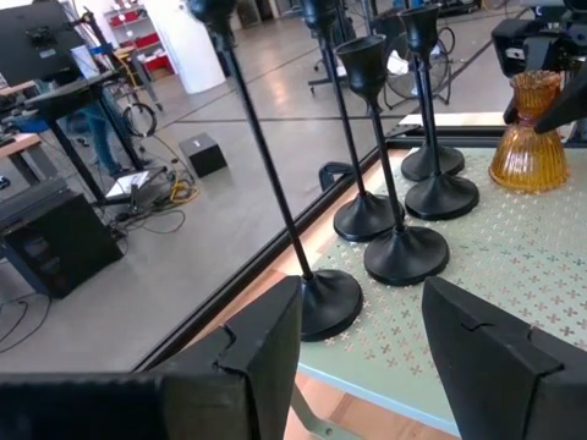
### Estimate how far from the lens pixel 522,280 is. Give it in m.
0.25

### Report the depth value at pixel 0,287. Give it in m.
2.94

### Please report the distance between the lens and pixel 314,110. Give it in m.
3.84

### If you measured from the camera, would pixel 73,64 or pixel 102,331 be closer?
pixel 102,331

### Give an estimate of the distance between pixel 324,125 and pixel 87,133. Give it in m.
2.00

